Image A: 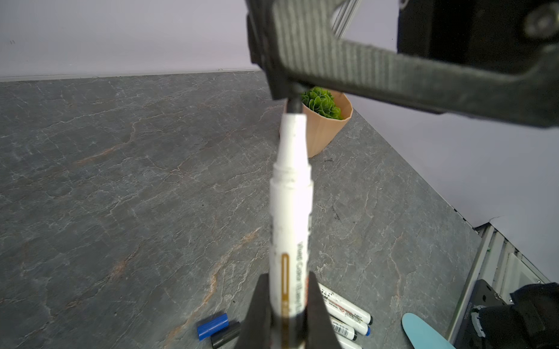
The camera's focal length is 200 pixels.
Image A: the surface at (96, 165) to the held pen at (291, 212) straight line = 37.8 cm.
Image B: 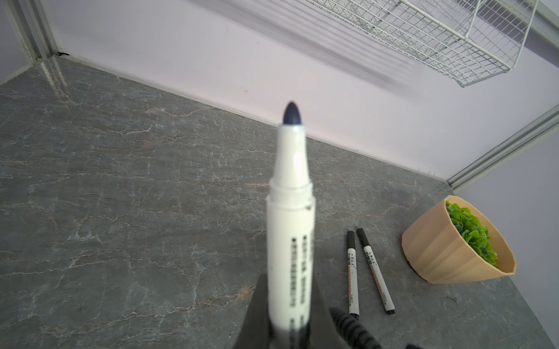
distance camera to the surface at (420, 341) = 32.4 cm.
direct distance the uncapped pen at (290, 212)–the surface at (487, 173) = 91.4 cm.
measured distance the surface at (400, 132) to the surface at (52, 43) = 83.7 cm.
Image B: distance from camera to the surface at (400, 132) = 58.4 cm.
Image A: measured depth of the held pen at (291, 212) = 5.7 cm.
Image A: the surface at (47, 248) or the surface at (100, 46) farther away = The surface at (100, 46).
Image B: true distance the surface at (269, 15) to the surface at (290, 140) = 44.3 cm.
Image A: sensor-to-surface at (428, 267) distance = 40.1 cm.
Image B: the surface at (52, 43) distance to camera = 40.8 cm.
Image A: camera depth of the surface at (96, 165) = 31.0 cm.
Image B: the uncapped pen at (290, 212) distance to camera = 5.2 cm.
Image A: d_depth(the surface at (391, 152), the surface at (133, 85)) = 17.6 cm.
